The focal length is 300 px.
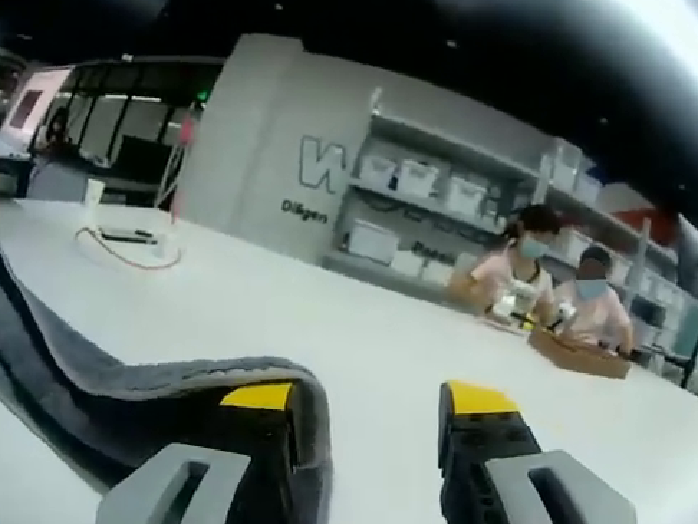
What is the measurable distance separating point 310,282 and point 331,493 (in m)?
0.700

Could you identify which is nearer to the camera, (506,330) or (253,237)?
(506,330)

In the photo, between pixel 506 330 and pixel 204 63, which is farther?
pixel 204 63

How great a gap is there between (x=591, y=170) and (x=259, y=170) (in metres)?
3.710

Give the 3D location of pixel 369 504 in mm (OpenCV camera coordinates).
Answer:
(13, 184, 175)

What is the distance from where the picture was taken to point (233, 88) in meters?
2.483

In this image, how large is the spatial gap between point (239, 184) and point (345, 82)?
4.734 feet

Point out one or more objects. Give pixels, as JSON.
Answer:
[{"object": "cardboard box", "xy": [580, 353]}, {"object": "towel", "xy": [42, 346]}]

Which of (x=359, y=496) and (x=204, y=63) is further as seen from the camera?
(x=204, y=63)

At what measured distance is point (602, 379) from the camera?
601 mm

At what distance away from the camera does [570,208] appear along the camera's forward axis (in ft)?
7.644

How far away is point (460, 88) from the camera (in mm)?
2526

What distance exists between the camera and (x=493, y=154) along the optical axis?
2.062m

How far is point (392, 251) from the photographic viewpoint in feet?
7.921

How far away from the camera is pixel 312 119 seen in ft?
8.814

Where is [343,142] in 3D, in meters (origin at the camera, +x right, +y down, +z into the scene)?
(-0.053, -1.115, 2.703)

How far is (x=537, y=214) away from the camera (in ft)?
3.689

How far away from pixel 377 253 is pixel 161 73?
396.0cm
